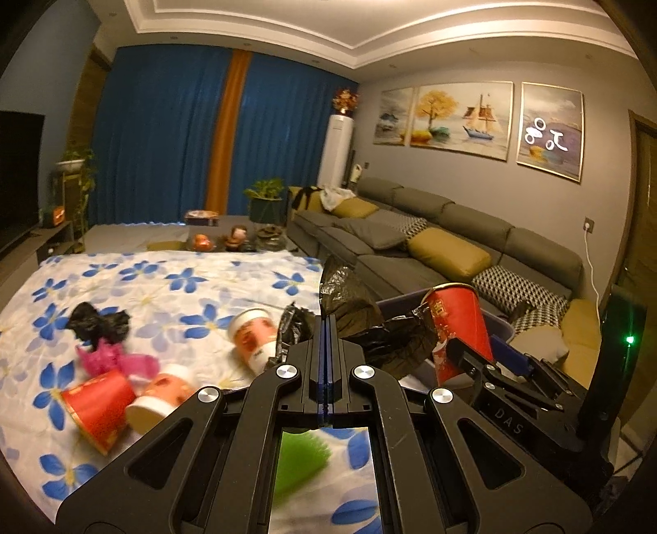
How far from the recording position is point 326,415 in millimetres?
71

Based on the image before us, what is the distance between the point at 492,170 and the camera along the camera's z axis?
5.474 feet

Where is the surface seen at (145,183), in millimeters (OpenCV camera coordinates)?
(-2216, -952, 2381)

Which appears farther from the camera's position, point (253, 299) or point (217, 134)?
point (217, 134)

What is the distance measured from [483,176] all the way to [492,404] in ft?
7.348

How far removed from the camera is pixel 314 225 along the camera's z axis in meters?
2.318

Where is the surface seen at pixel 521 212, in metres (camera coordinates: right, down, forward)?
(1.520, -0.382, 1.479)

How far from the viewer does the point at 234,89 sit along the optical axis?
246.5 centimetres

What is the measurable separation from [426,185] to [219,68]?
2894mm

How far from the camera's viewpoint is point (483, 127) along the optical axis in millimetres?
1667

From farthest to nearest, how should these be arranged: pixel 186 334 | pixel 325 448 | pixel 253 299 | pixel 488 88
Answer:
pixel 488 88 > pixel 253 299 > pixel 186 334 > pixel 325 448

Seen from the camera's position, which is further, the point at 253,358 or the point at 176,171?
the point at 176,171

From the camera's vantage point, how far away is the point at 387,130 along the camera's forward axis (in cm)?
276.4

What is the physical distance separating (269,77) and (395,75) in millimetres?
1663

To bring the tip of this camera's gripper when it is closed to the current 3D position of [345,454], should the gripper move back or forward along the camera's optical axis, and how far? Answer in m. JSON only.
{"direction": "forward", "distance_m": 0.077}

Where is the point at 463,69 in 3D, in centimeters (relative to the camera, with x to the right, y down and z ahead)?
(139.6, -194.9, 167.5)

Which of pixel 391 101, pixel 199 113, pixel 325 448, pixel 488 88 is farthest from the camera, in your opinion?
pixel 391 101

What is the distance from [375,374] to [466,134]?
2.496 meters

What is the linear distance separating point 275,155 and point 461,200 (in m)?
2.347

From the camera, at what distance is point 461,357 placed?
0.154 metres

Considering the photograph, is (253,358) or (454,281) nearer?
(253,358)

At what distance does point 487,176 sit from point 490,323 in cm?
188.4

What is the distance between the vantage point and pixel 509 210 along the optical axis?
1575 millimetres

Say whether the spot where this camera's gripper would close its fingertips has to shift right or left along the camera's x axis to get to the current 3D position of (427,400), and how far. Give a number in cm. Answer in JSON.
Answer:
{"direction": "right", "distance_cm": 3.3}

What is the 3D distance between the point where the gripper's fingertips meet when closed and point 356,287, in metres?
0.029

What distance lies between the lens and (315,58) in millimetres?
2483

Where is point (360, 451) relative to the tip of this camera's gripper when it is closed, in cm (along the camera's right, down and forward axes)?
(3.7, 17.2, 8.2)
